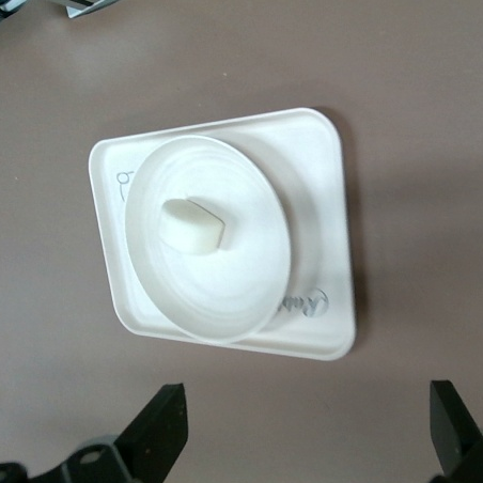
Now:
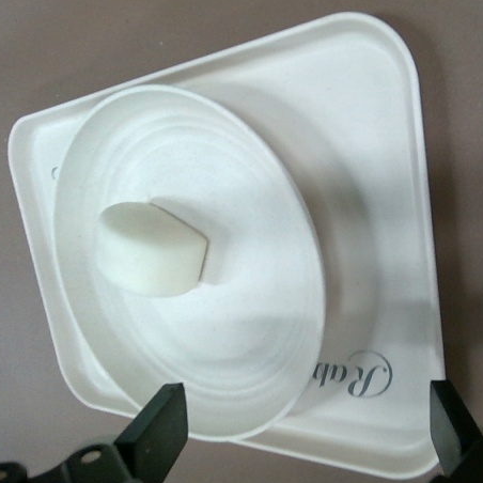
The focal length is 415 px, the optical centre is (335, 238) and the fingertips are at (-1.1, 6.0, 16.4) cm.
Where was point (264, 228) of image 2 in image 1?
[258, 217]
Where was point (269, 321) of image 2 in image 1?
[258, 272]
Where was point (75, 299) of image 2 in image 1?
[134, 259]
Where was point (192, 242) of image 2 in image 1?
[215, 224]
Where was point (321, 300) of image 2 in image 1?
[289, 260]
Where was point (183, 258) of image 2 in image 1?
[209, 233]
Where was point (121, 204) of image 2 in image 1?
[172, 200]
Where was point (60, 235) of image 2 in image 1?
[128, 217]
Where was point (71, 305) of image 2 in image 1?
[132, 262]
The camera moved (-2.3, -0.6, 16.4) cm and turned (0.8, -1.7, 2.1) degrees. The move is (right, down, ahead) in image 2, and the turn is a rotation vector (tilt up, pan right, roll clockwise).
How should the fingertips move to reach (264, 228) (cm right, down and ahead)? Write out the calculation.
In image 1: (258, 217)
Lens distortion: small
With the camera's turn undone = (258, 217) rotated by (-0.8, 1.7, -2.1) degrees = (270, 225)
Parallax in x = 270 - 264 = 6 px, too small to triangulate
Estimated depth ≈ 22.2 cm
Right of the camera = (x - centre x) × depth / focal length = (264 - 335) × 22.2 / 415 = -3.8 cm
Down from the camera = (y - centre y) × depth / focal length = (228 - 238) × 22.2 / 415 = -0.5 cm
From the fingertips = (right, down, depth) - fingertips = (-3.8, -0.5, 22.2) - (-1.1, 6.0, 16.4) = (-2.7, -6.5, 5.8) cm
Between the fingers? no
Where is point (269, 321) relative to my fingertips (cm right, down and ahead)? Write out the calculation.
In image 1: (258, 272)
Lens distortion: small
With the camera's turn undone = (258, 272) rotated by (-0.8, 1.7, -2.1) degrees = (272, 280)
Parallax in y = 280 - 321 = -41 px
Pixels from centre = 280 - 238 = 42 px
Depth = (focal length × move down - pixels from centre × move ahead) / parallax = (415 × (-0.6) - 42 × 16.4) / (-41) = (-249 - 688.8) / (-41) = -937.8 / (-41) = 22.9 cm
Right of the camera = (x - centre x) × depth / focal length = (269 - 335) × 22.9 / 415 = -3.6 cm
Down from the camera = (y - centre y) × depth / focal length = (321 - 238) × 22.9 / 415 = 4.6 cm
From the fingertips = (right, down, depth) - fingertips = (-3.6, 4.6, 22.9) - (-1.1, 6.0, 16.4) = (-2.5, -1.4, 6.5) cm
Between the fingers? no
